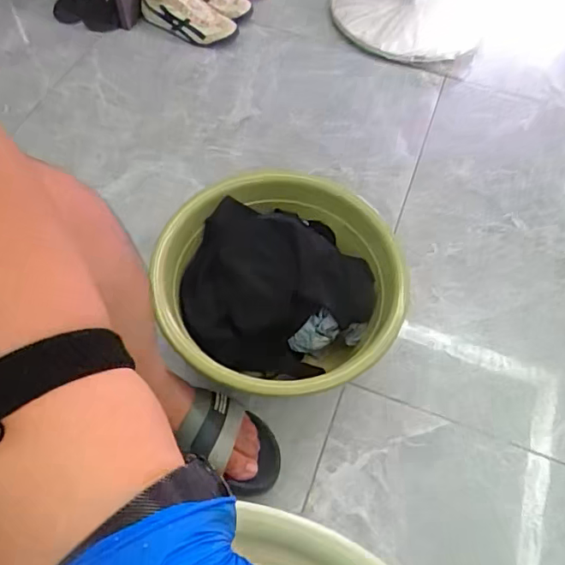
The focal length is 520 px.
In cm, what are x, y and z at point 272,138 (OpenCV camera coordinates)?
(-2.1, -30.5, 109.0)

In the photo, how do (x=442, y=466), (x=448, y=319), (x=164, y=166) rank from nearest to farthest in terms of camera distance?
1. (x=442, y=466)
2. (x=448, y=319)
3. (x=164, y=166)

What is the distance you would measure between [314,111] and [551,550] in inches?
35.44

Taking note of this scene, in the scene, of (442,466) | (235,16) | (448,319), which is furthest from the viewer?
(235,16)

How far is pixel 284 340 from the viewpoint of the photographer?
793mm

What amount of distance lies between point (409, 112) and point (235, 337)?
66.1 centimetres

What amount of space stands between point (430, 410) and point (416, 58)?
0.80 m

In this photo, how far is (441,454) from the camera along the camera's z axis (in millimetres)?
795

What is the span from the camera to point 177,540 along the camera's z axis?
17.9 centimetres

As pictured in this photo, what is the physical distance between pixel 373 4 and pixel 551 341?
2.978ft

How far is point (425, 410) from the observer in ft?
2.70

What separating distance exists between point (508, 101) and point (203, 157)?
27.30 inches

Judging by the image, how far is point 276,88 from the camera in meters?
1.14

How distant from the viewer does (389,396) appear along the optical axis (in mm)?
826

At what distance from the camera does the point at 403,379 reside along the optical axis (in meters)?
0.84

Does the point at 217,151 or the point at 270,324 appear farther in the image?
the point at 217,151

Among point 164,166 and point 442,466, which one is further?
point 164,166

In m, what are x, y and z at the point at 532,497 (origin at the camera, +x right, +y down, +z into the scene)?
(0.373, 0.321, 0.767)

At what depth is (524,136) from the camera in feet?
3.62

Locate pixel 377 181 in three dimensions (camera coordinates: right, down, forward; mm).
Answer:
(194, -206, 1048)

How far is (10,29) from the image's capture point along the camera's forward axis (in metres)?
1.26

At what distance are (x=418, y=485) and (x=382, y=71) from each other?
2.837 ft

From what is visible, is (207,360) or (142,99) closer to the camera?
(207,360)
